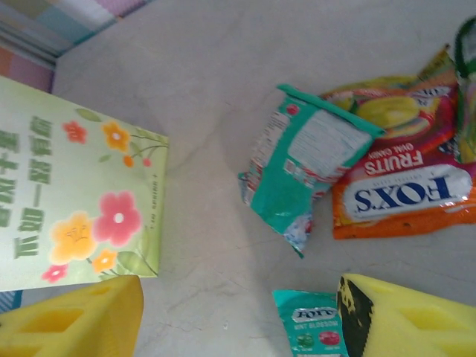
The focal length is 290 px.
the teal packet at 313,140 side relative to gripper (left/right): Right.
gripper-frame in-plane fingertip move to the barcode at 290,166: Right: 5.2 centimeters, then down: 4.2 centimeters.
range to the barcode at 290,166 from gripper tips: 20.3 centimeters.
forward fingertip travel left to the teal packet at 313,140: 18.9 centimeters.
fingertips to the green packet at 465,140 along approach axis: 14.8 centimeters.
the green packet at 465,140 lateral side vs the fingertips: Right.
